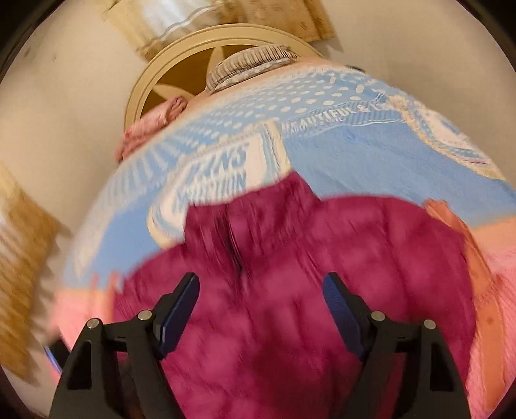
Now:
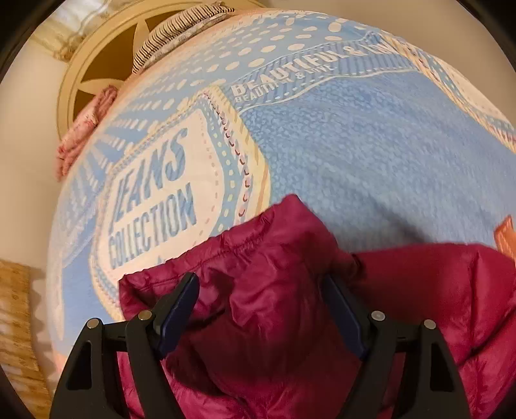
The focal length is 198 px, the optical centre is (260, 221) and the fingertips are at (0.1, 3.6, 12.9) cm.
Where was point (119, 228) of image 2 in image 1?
[187, 190]
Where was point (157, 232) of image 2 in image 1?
[218, 193]
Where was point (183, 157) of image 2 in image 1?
[245, 157]
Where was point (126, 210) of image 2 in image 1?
[196, 181]
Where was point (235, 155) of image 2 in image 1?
[275, 160]
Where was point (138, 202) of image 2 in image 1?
[207, 177]
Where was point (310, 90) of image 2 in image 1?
[324, 131]
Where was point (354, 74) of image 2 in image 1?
[354, 124]
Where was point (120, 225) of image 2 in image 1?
[188, 189]
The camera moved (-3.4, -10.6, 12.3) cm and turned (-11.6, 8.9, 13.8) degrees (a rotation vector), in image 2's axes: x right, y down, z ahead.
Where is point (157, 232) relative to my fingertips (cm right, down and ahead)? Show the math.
Match in image 1: (218, 193)
Lens distortion: noticeable, but triangulation still works here
Without the rotation = (218, 193) rotated by (11.6, -8.9, -13.8) degrees = (171, 164)
Parallax in y = 164 − 232 = -68 px
Pixels from centre = 164 − 221 = -57 px
Depth = (focal length × move down − pixels from centre × move ahead) ÷ parallax = (198 × (-10.6) − (-57) × 12.3) ÷ (-68) = (-2098.8 − (-701.1)) ÷ (-68) = -1397.7 ÷ (-68) = 20.6 cm
Right of the camera ≈ -11.8 cm
Down from the camera ≈ 1.3 cm
From the fingertips = (right, down, depth) − fingertips = (-11.8, 1.3, 20.6) − (0.1, 3.6, 12.9) = (-11.9, -2.3, 7.7) cm
Between the fingers? no
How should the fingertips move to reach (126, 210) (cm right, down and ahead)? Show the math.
Match in image 1: (196, 181)
Lens distortion: noticeable, but triangulation still works here
Without the rotation = (196, 181) rotated by (11.6, -8.9, -13.8) degrees = (141, 156)
Parallax in y = 156 − 210 = -54 px
Pixels from centre = 156 − 221 = -65 px
Depth = (focal length × move down − pixels from centre × move ahead) ÷ parallax = (198 × (-10.6) − (-65) × 12.3) ÷ (-54) = (-2098.8 − (-799.5)) ÷ (-54) = -1299.3 ÷ (-54) = 24.1 cm
Right of the camera ≈ -19.5 cm
Down from the camera ≈ -1.6 cm
From the fingertips = (right, down, depth) − fingertips = (-19.5, -1.6, 24.1) − (0.1, 3.6, 12.9) = (-19.6, -5.2, 11.2) cm
Between the fingers? no
